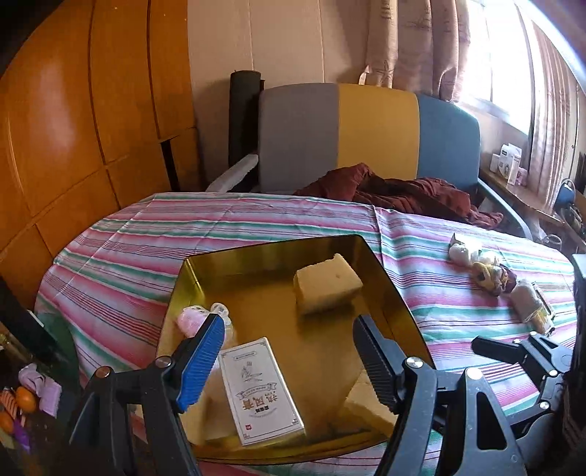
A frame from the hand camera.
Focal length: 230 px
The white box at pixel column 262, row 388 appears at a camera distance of 16 centimeters.
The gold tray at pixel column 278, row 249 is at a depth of 34 centimeters.
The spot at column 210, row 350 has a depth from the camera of 10 centimeters.
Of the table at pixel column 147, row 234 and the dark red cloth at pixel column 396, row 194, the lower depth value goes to the table.
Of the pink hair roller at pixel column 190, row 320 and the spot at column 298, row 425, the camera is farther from the pink hair roller at pixel column 190, row 320.
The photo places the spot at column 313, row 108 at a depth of 85 centimeters.
